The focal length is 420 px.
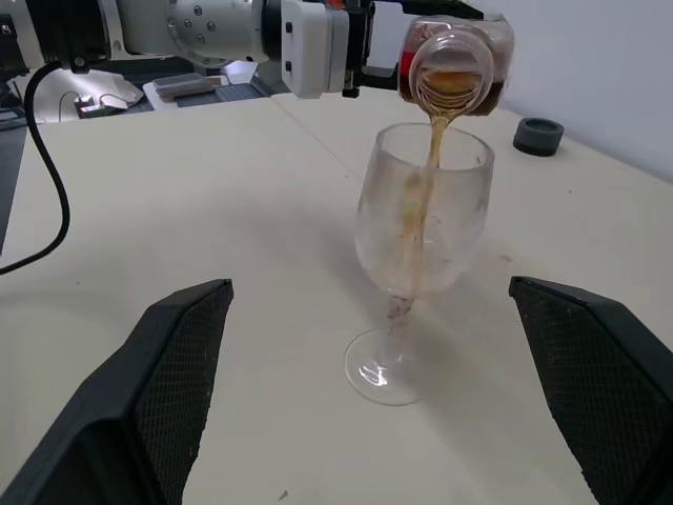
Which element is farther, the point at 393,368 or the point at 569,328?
the point at 393,368

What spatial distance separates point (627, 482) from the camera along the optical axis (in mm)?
64

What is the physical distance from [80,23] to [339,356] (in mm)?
285

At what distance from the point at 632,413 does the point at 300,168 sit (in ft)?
1.687

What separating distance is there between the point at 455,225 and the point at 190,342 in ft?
0.559

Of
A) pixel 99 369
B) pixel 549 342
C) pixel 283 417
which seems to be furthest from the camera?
pixel 283 417

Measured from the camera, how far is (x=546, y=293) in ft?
0.290

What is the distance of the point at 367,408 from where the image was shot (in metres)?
0.279

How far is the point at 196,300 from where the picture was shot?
8.1 cm

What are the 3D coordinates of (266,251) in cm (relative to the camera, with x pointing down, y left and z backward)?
(0.0, 6.5, -40.9)

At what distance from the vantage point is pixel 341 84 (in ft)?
0.822

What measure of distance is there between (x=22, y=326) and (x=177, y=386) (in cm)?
33.8

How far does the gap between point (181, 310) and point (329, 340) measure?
0.256 metres

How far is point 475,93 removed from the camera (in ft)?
0.701

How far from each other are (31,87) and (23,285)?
0.588 feet

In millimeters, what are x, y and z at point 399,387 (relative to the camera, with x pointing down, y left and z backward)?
(96, -47, -293)

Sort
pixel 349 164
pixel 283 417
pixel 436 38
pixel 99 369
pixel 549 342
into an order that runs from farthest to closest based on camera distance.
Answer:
pixel 349 164, pixel 283 417, pixel 436 38, pixel 549 342, pixel 99 369

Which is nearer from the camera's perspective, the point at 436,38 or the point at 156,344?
the point at 156,344

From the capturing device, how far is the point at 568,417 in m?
0.079

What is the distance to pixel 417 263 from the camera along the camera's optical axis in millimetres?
227

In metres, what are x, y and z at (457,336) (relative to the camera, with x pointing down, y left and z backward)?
(0.067, -0.101, -0.330)

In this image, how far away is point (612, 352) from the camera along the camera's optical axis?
67 mm

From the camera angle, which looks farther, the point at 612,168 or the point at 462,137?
the point at 612,168
